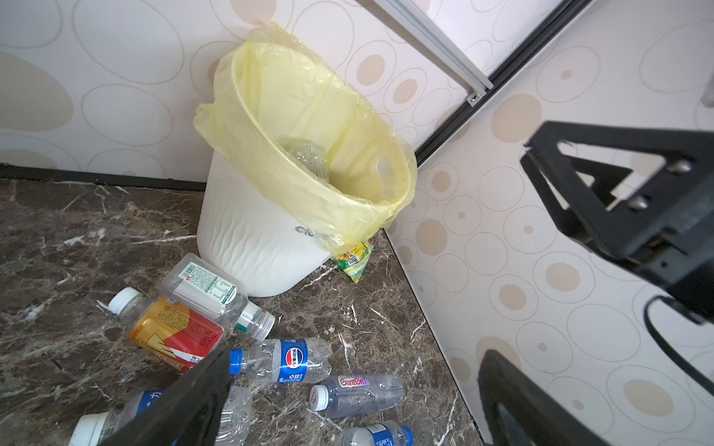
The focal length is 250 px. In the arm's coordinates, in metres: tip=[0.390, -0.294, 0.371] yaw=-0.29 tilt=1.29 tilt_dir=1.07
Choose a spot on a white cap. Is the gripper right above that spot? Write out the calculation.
White cap: at (125, 296)
Spot straight below the gripper: (182, 444)
Error right in the picture ≈ -0.125 m
Error up in the picture ≈ 0.128 m
Picture right, in the arm's axes = (cos(yaw), sin(yaw)) = (cos(-0.29), sin(-0.29)) = (0.958, -0.286)
Picture up, in the arm's axes = (-sin(yaw), cos(yaw)) = (0.286, 0.958)
Move = error right × picture right + error up × picture up = -0.125 × (0.958, -0.286) + 0.128 × (0.286, 0.958) = (-0.083, 0.158) m
New position = tip + move = (0.390, -0.294) + (-0.083, 0.158) = (0.307, -0.136) m
Distance to move = √((-0.083)² + 0.158²) = 0.178 m
Lined up (within 0.02 m)? 0.178 ≥ 0.02, so no
